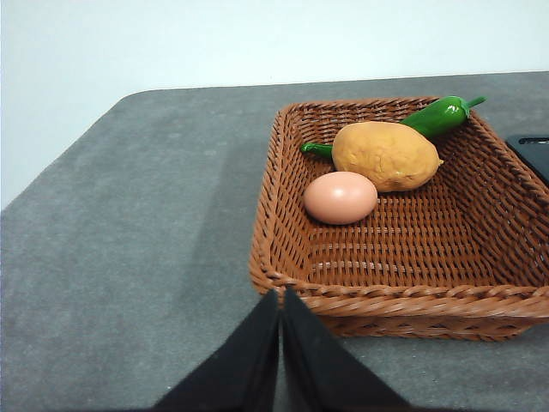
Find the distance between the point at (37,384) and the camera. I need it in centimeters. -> ~22.9 centimeters.
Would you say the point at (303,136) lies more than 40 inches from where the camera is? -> No.
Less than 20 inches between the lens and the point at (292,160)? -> Yes.
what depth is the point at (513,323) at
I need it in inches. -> ~8.4 inches.
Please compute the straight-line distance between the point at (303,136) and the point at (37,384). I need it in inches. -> ~12.5 inches.
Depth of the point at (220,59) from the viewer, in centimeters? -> ~68.3 centimeters.
